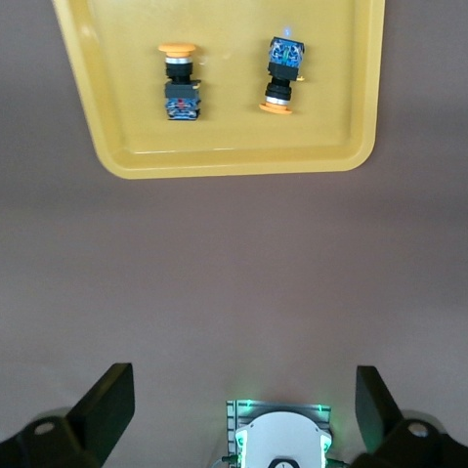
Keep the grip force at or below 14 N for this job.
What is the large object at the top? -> A shallow tray
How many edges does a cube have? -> 12 edges
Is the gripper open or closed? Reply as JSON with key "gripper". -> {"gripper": "open"}
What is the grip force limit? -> 14 N
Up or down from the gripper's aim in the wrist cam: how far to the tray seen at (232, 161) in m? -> 0.116 meters up
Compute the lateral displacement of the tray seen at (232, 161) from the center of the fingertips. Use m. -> 0.038 meters to the left
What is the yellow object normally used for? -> It is used for holding or carrying small items.
